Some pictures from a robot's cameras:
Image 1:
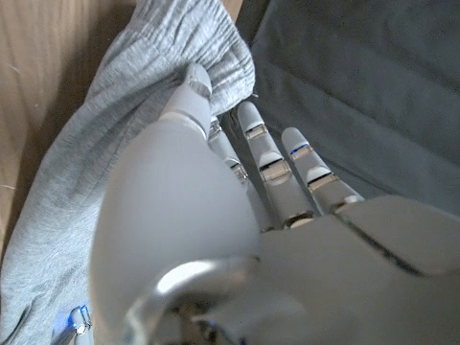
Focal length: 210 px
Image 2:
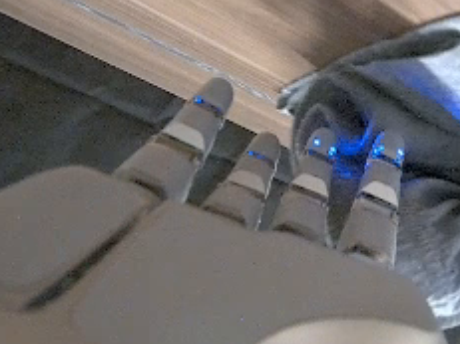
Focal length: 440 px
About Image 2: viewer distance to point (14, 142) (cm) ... 63.1
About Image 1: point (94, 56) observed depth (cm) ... 15.3
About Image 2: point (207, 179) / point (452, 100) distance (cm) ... 53.3
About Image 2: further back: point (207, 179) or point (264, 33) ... point (207, 179)
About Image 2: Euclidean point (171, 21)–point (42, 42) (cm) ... 37.3
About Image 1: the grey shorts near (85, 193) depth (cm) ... 13.9
